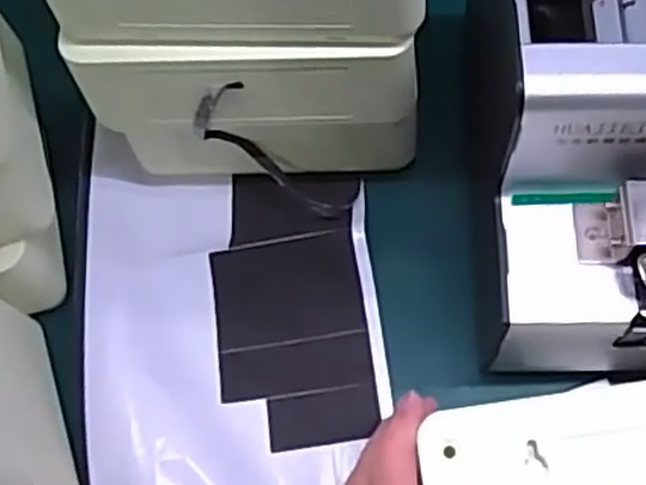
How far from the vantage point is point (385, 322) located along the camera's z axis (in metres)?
0.392

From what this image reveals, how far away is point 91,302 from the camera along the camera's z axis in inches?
15.20

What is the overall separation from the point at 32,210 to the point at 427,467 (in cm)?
18.5

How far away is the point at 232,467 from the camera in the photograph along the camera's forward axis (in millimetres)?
367

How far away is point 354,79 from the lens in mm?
333

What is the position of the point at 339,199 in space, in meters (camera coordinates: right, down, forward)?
(0.010, -0.022, 0.407)

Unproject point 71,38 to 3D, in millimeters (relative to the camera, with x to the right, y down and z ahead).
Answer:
(-96, -79, 326)

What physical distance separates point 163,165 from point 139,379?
105mm

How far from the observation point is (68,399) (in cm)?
38.0

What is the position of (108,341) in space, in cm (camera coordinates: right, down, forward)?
(-9.4, 4.3, 38.0)

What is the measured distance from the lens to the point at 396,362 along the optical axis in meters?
0.384

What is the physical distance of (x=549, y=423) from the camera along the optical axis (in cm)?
31.9

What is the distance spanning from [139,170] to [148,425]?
0.128m

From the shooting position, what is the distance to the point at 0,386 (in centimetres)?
31.7

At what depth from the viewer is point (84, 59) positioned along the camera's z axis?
32.4cm
